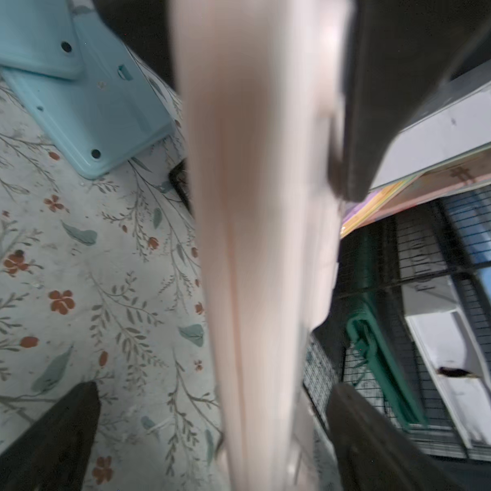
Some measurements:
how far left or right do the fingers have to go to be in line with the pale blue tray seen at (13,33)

Roughly 144 mm to the left for the pale blue tray seen at (13,33).

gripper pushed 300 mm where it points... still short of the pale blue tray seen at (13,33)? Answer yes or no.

No.

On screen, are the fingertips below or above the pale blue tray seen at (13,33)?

In the shot, the fingertips are below the pale blue tray seen at (13,33).

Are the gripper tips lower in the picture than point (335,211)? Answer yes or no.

Yes.

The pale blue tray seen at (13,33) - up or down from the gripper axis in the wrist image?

Direction: up.

